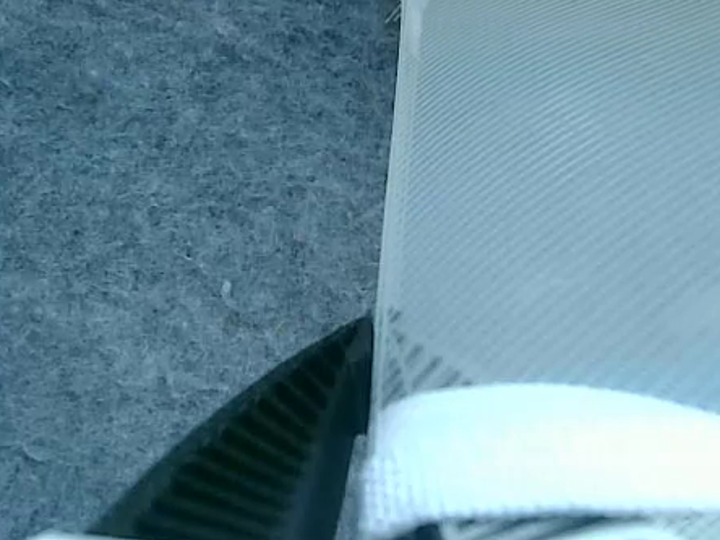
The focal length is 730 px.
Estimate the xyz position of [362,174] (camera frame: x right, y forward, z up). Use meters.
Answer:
(0.001, 0.236, 0.031)

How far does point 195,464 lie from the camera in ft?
0.313

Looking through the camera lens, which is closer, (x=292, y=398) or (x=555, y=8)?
(x=292, y=398)

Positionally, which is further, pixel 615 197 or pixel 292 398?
pixel 615 197

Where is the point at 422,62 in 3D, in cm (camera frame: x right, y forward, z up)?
(2.0, 22.7, 6.6)

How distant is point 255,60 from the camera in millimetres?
238

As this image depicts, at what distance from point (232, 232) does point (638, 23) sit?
0.473ft

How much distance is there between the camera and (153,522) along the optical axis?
3.31 inches

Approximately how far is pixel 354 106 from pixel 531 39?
6.0 centimetres

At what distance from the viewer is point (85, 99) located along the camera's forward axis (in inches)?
9.37

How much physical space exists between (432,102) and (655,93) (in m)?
0.067

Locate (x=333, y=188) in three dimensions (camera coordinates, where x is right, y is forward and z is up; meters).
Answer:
(-0.009, 0.237, 0.026)

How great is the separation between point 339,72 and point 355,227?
51 millimetres

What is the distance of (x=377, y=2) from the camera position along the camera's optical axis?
237mm

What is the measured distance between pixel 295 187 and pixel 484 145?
0.205 feet

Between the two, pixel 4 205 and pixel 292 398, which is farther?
pixel 4 205

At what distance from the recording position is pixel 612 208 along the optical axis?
0.202m

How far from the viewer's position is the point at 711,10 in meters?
0.222

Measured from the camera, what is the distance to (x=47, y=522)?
236 millimetres

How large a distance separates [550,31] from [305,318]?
0.119m

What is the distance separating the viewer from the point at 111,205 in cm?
23.7
